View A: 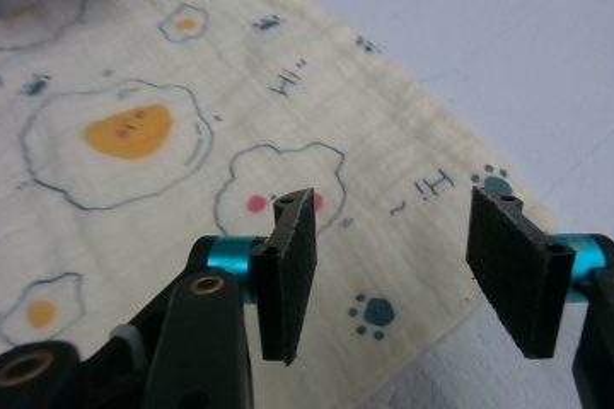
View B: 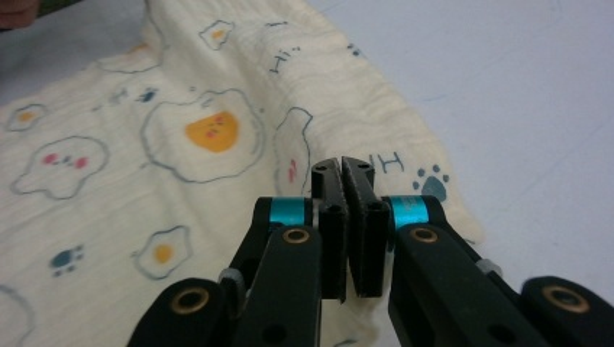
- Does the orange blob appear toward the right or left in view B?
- left
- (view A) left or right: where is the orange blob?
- left
